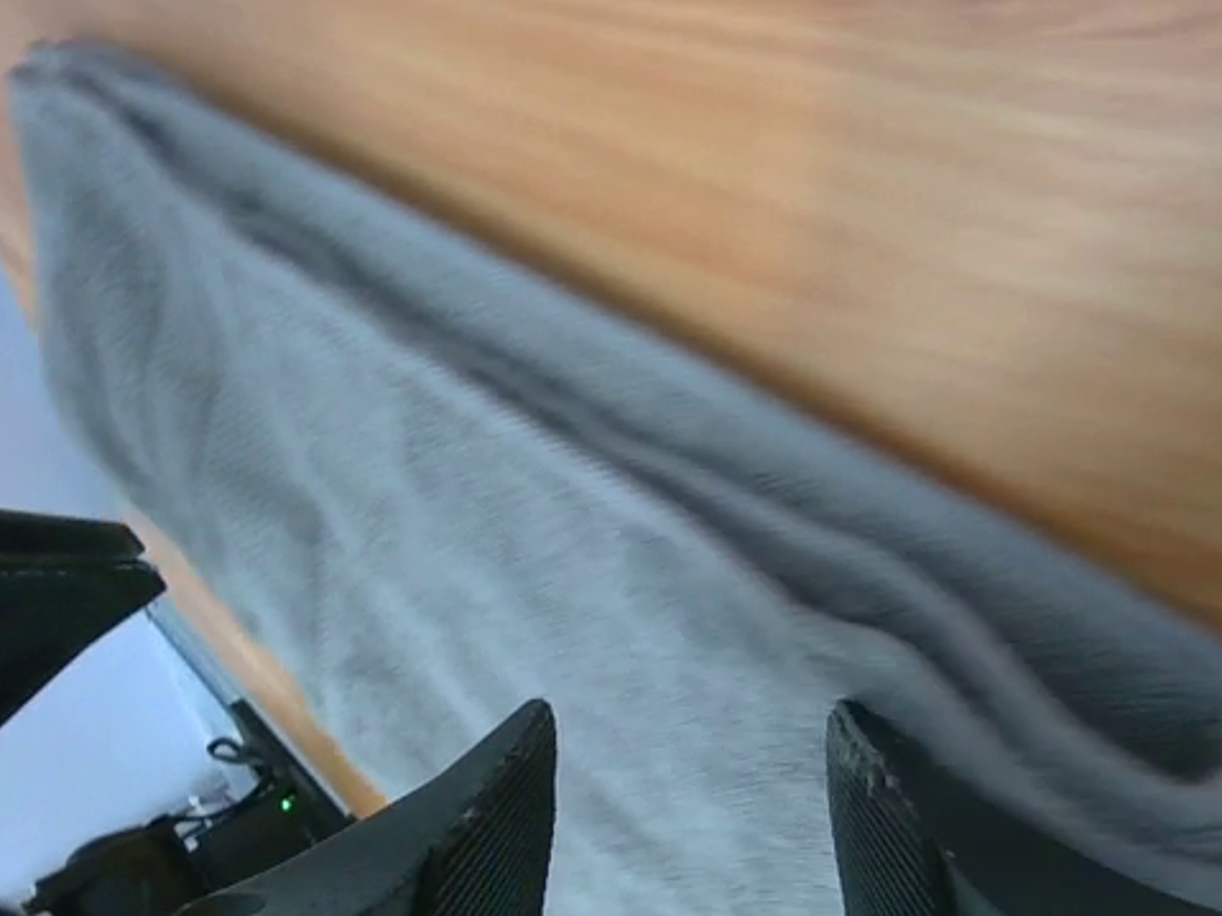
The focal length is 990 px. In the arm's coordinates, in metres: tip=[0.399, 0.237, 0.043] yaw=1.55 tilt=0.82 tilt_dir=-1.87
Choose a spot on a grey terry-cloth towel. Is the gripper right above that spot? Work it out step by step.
Grey terry-cloth towel: pixel (465, 491)
Going straight down, the gripper lands at: (747, 685)
Gap right in the image ≈ -0.072 m
Gap up in the image ≈ 0.005 m
Image right, in the arm's axes = (cos(yaw), sin(yaw)) = (cos(1.55), sin(1.55)) = (0.021, 1.000)
Image up, in the arm's axes = (-sin(yaw), cos(yaw)) = (-1.000, 0.021)
Move = gap right × image right + gap up × image up = -0.072 × (0.021, 1.000) + 0.005 × (-1.000, 0.021) = (-0.007, -0.072) m
Goal = tip + move = (0.399, 0.237) + (-0.007, -0.072) = (0.392, 0.165) m
Length of the move = √((-0.007)² + (-0.072)²) = 0.072 m
Lined up (within 0.02 m)? 0.072 ≥ 0.02, so no
